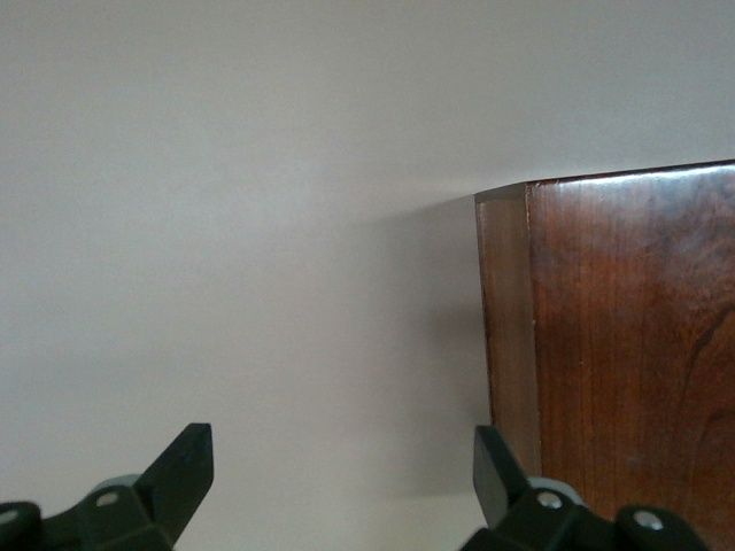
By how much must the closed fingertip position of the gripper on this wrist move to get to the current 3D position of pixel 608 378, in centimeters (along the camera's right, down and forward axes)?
(20.8, 1.9, 20.5)

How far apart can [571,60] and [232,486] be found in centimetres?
71.7

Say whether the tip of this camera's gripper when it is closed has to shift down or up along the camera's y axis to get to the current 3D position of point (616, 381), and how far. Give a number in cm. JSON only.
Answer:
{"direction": "down", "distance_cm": 2.2}

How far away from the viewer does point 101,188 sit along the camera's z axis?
1.897 ft

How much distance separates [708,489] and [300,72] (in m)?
0.601

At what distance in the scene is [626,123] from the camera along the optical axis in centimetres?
53.8

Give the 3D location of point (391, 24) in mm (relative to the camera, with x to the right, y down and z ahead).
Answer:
(24, -310, 535)

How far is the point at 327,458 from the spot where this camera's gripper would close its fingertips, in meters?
0.492

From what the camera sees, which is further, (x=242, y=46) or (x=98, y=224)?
(x=98, y=224)

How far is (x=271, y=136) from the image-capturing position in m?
0.560

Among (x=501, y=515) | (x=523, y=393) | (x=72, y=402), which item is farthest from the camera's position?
(x=72, y=402)

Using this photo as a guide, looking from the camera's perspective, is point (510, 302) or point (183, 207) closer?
point (510, 302)

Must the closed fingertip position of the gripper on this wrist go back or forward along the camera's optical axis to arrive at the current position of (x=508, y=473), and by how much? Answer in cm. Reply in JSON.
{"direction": "back", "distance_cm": 4.6}

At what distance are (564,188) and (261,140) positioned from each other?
375mm

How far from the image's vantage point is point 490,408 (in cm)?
59.5

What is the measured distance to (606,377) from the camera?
0.369m

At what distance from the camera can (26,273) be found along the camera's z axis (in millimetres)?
598

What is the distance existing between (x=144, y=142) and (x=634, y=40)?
61.6 cm

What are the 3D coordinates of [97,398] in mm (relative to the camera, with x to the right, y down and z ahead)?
(-385, 166, 620)

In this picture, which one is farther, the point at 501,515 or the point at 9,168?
the point at 9,168

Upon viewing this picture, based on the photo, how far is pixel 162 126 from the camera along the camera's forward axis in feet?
1.850

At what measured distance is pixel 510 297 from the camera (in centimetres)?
43.6

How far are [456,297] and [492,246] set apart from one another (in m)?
0.101

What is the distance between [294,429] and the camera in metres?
0.614

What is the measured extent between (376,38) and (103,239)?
43.7cm

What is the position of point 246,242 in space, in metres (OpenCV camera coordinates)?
(-0.163, -0.049, 0.581)

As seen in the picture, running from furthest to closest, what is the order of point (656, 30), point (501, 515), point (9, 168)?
point (9, 168)
point (656, 30)
point (501, 515)
